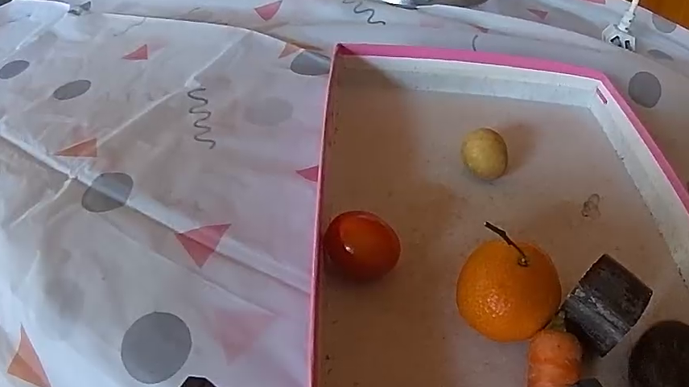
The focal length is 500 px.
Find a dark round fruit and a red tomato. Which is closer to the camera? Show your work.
Dark round fruit: at (674, 369), depth ≈ 16.4 cm
Red tomato: at (361, 242), depth ≈ 19.0 cm
Compare the depths: 16.4 < 19.0
Closer: dark round fruit
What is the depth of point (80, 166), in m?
0.24
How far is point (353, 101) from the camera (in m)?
0.29
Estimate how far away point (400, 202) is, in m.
0.24
